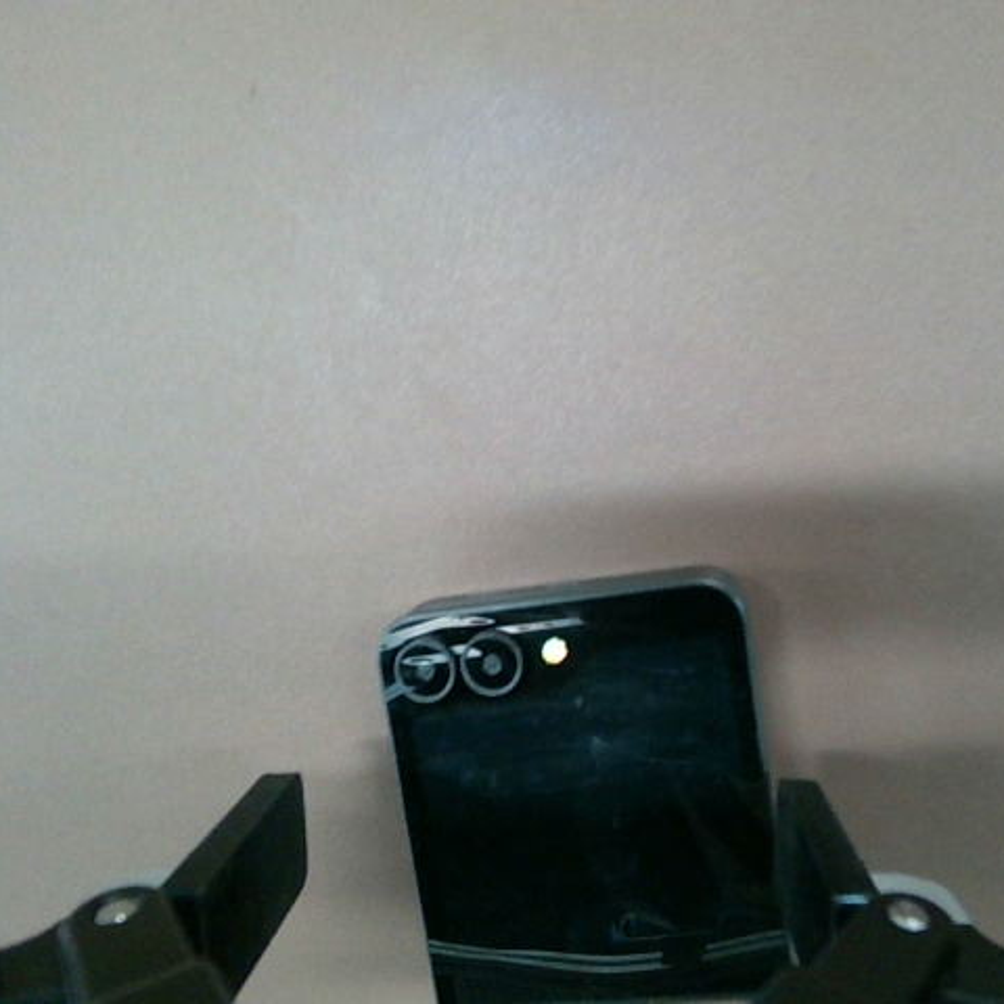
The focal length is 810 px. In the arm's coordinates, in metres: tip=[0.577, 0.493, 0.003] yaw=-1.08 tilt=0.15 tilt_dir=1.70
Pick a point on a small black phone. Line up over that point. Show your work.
Small black phone: pixel (576, 720)
Going straight down, the gripper lands at: (548, 799)
Gap right in the picture ≈ 0.008 m
Gap up in the picture ≈ 0.019 m
Picture right, in the arm's axes = (cos(yaw), sin(yaw)) = (cos(-1.08), sin(-1.08)) = (0.471, -0.882)
Picture up, in the arm's axes = (-sin(yaw), cos(yaw)) = (0.882, 0.471)
Move = gap right × picture right + gap up × picture up = 0.008 × (0.471, -0.882) + 0.019 × (0.882, 0.471) = (0.021, 0.002) m
New position = tip + move = (0.577, 0.493) + (0.021, 0.002) = (0.598, 0.495) m
Length of the move = √(0.021² + 0.002²) = 0.021 m
Lined up before moving (within 0.02 m)? 0.021 ≥ 0.02, so no
